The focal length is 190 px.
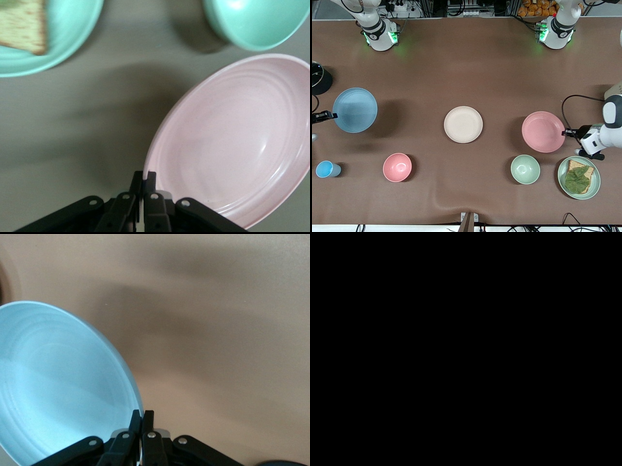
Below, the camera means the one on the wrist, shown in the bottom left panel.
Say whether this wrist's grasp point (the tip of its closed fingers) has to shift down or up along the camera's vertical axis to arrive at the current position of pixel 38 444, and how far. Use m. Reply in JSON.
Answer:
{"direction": "down", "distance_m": 0.050}

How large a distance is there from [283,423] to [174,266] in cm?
33.7

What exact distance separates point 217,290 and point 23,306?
0.804ft

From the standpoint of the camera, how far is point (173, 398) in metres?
0.407

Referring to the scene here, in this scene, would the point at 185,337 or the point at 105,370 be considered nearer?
the point at 105,370

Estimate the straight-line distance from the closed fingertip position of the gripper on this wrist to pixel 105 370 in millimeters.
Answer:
55

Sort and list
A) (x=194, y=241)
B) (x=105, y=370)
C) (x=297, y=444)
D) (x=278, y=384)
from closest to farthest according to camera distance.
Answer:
(x=105, y=370)
(x=194, y=241)
(x=278, y=384)
(x=297, y=444)

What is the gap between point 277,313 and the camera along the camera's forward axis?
0.264 m

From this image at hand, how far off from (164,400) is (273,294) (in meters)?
0.288

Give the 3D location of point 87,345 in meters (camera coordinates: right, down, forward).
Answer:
(-0.062, -0.005, 0.168)

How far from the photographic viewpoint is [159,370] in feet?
1.271

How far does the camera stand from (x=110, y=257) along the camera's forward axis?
319 mm

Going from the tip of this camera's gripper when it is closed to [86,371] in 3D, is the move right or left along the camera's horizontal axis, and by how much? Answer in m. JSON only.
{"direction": "left", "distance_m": 0.057}

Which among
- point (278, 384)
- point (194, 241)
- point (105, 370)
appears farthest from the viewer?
point (278, 384)

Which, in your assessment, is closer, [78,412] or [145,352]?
[78,412]

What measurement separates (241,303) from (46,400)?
28.9 cm

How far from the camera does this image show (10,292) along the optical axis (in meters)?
0.449

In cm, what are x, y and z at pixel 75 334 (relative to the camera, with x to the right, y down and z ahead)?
(-7.2, -1.5, 16.7)

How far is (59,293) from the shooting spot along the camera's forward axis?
1.298 feet

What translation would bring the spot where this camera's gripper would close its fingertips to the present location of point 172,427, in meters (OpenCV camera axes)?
(0.051, 0.128, 0.288)

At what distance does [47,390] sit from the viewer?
20.7 cm

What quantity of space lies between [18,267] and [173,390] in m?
0.427

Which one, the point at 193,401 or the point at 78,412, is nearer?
the point at 78,412

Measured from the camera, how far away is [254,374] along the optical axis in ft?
1.042

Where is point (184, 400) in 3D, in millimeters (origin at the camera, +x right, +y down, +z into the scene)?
(60, 107, 400)

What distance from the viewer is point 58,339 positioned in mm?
177

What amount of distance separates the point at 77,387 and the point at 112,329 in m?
0.207
